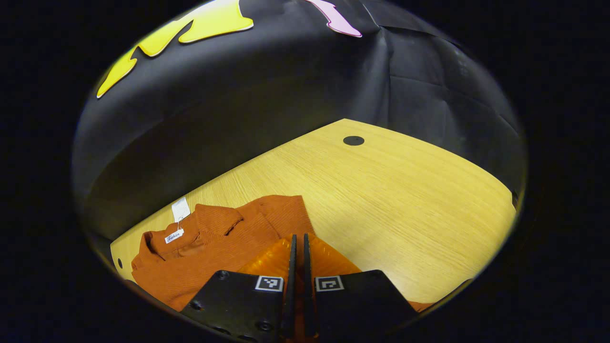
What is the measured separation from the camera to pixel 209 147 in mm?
274

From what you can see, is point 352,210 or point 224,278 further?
point 352,210

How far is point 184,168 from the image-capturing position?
256 mm

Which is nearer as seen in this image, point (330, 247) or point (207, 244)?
point (330, 247)

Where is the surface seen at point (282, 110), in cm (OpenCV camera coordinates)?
(-5.1, -17.4, 33.4)

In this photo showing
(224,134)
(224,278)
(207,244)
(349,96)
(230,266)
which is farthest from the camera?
(349,96)

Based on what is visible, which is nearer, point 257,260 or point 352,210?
point 257,260

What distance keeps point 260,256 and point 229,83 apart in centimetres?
31.1

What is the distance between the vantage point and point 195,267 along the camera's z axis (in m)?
0.13

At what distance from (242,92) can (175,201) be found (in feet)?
1.07

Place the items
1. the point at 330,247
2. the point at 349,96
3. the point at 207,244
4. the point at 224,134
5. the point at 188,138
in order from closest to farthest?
1. the point at 330,247
2. the point at 207,244
3. the point at 188,138
4. the point at 224,134
5. the point at 349,96

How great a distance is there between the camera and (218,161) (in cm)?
30.8

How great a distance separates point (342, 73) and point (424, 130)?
0.47 m

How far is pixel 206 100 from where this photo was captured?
0.678ft

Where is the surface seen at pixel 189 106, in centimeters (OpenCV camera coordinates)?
(-20.5, -13.9, 19.2)

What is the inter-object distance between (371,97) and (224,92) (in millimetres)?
512

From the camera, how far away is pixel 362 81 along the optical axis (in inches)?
16.29

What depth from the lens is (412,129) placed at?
21.66 inches

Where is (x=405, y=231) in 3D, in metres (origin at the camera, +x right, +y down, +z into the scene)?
(0.144, 0.091, 0.165)

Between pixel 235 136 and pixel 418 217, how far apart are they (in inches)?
15.22

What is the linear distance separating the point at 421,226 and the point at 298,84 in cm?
40.8

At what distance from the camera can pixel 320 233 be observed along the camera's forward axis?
0.620ft

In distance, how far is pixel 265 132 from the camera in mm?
347
